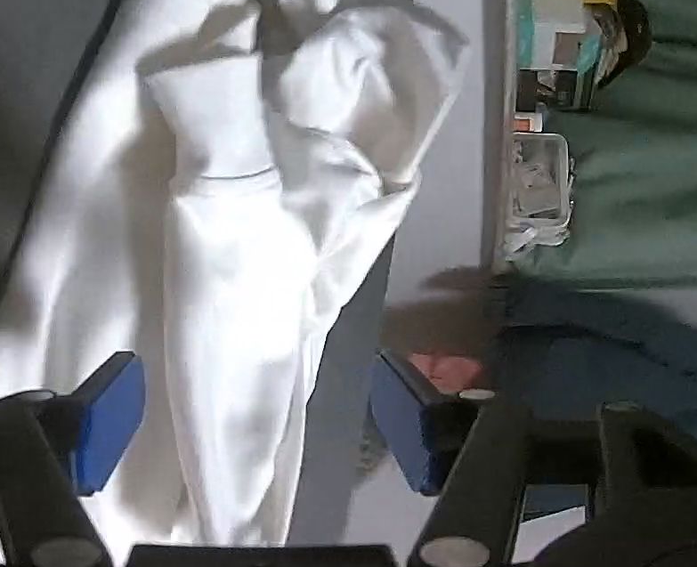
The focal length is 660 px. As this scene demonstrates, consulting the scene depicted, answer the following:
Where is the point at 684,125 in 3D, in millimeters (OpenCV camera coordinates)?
(904, -390, 1571)

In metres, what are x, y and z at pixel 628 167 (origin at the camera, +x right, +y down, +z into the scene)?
(0.698, -0.268, 1.531)

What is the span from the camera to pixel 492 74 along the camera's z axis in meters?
1.04

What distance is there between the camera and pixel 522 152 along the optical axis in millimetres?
1530

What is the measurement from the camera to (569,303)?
4.849ft

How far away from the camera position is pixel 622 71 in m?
1.57

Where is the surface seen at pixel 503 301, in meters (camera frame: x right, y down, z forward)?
(0.363, 0.046, 1.536)

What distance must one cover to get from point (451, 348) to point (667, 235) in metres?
0.63

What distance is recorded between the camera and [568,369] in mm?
1432

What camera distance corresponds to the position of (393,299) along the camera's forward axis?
182.9 cm

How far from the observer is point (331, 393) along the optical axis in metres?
0.65

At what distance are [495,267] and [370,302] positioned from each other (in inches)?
33.13

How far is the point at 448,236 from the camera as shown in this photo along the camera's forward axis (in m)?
1.52

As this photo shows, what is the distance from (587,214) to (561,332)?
0.28 m

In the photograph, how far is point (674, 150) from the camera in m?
1.51
